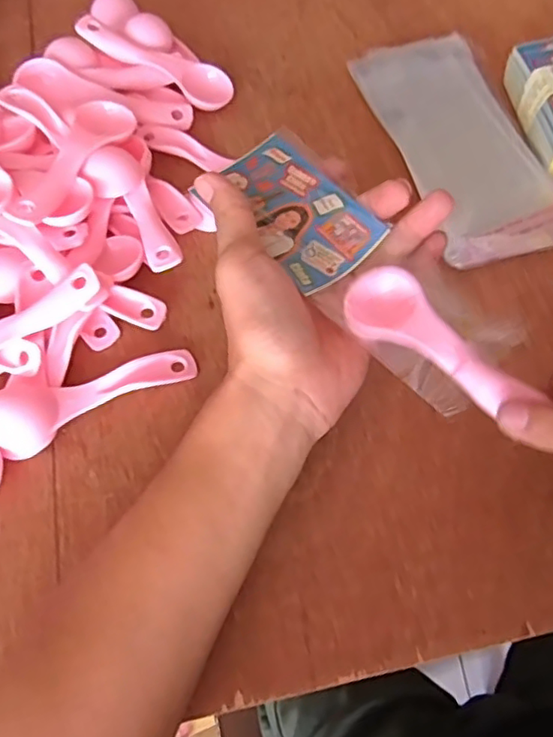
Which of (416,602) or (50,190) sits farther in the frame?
(50,190)

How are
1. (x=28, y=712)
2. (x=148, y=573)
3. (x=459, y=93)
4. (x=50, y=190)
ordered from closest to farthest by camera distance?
1. (x=28, y=712)
2. (x=148, y=573)
3. (x=50, y=190)
4. (x=459, y=93)

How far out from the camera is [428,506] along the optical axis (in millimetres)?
308

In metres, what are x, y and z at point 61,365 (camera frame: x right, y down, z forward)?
(-0.123, -0.002, 0.351)

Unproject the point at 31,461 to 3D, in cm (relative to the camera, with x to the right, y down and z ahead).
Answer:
(-13.5, 5.2, 33.5)

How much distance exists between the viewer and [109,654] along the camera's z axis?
9.13 inches

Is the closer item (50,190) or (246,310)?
(246,310)

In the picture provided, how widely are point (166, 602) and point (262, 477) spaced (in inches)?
2.56

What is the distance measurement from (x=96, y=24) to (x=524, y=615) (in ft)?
1.563

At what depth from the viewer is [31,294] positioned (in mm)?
359

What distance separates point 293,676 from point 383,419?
5.51 inches

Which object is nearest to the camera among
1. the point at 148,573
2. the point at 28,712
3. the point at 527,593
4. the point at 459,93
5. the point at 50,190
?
the point at 28,712

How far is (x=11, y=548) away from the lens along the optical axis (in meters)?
0.317

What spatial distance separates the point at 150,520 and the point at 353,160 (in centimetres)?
28.8

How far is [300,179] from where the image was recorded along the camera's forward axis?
33.2 cm

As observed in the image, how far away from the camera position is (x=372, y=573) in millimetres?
295

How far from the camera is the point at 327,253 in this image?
0.311 meters

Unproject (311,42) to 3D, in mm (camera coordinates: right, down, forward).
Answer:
(29, -256, 482)

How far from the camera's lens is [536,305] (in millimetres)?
359

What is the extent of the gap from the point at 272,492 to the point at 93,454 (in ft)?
0.394

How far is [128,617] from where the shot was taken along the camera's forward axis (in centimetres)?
23.9

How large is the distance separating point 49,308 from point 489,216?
0.273 metres

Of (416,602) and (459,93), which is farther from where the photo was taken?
(459,93)
